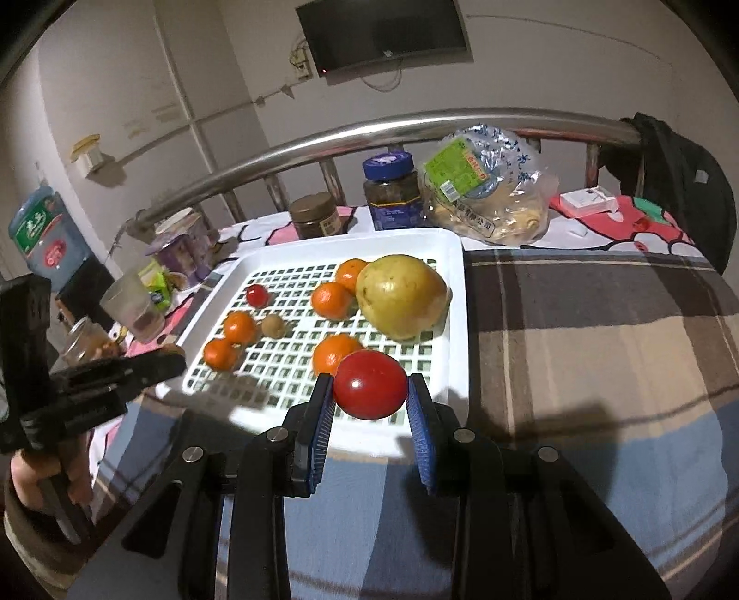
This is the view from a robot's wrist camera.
Question: After turning the printed photo 180 degrees, which side of the jar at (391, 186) is the cherry tomato at (257, 297) on, left or right?
(A) left
(B) right
Answer: (B) right

Question: Splitting the image down the middle, would the right piece hold more or less of the cherry tomato at (257, 297) than the left piece?
(A) less
(B) more
Answer: (A) less

Question: Suppose the red tomato at (370, 384) and the jar were aligned directly in front of the lens, one behind the other. Which would be hidden, the red tomato at (370, 384) or the jar?
(A) the jar
(B) the red tomato
Answer: (A) the jar

